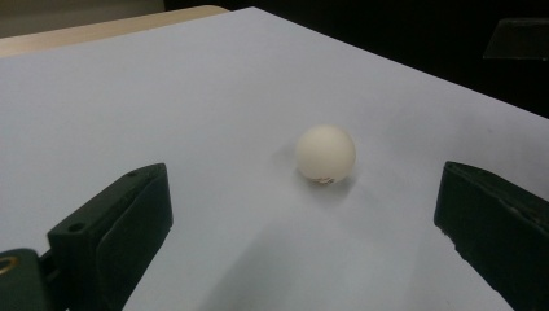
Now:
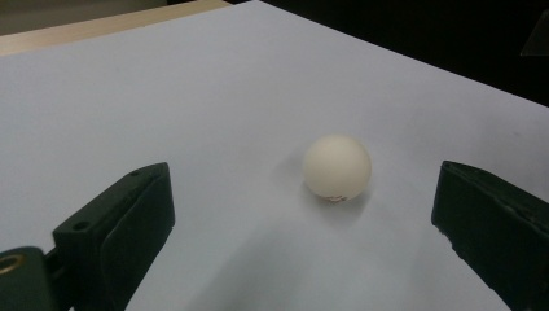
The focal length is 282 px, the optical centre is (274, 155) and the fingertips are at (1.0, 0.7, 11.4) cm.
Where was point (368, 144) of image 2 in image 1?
[354, 135]
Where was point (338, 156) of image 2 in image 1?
[326, 142]
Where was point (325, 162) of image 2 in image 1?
[315, 148]
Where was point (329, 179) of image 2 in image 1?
[319, 163]
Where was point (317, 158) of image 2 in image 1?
[309, 146]
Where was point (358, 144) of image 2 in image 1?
[344, 134]
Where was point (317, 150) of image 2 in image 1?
[309, 139]
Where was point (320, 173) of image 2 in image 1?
[310, 158]
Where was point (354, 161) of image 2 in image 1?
[341, 148]
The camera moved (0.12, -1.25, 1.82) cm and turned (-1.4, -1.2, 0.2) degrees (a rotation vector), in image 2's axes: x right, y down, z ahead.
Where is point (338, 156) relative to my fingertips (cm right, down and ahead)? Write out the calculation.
Same point in image 1: (326, 142)
Lens distortion: small
Corrected for the turn = (326, 142) rotated by (1.4, 1.2, -0.2) degrees = (332, 135)
Parallax in y = 135 − 156 = -21 px
Pixels from centre = 135 − 155 = -20 px
Depth = (focal length × move down − pixels from centre × move ahead) / parallax = (282 × (-1.25) − (-20) × 1.82) / (-21) = (-352.5 − (-36.4)) / (-21) = -316.1 / (-21) = 15.1 cm
Right of the camera = (x − centre x) × depth / focal length = (338 − 274) × 15.1 / 282 = 3.4 cm
Down from the camera = (y − centre y) × depth / focal length = (156 − 155) × 15.1 / 282 = 0.1 cm
Offset = (right, down, depth) − fingertips = (3.4, 0.1, 15.1) − (1.0, 0.7, 11.4) = (2.4, -0.6, 3.7) cm
Between the fingers? no
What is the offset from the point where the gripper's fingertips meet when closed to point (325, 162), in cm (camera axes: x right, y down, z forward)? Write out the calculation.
Same point in image 1: (315, 148)
Lens distortion: small
Corrected for the turn = (315, 148) rotated by (1.4, 1.2, -0.2) degrees = (321, 141)
Parallax in y = 141 − 162 = -21 px
Pixels from centre = 141 − 155 = -14 px
Depth = (focal length × move down − pixels from centre × move ahead) / parallax = (282 × (-1.25) − (-14) × 1.82) / (-21) = (-352.5 − (-25.48)) / (-21) = -327.02 / (-21) = 15.6 cm
Right of the camera = (x − centre x) × depth / focal length = (325 − 274) × 15.6 / 282 = 2.8 cm
Down from the camera = (y − centre y) × depth / focal length = (162 − 155) × 15.6 / 282 = 0.4 cm
Offset = (right, down, depth) − fingertips = (2.8, 0.4, 15.6) − (1.0, 0.7, 11.4) = (1.8, -0.3, 4.2) cm
Between the fingers? no
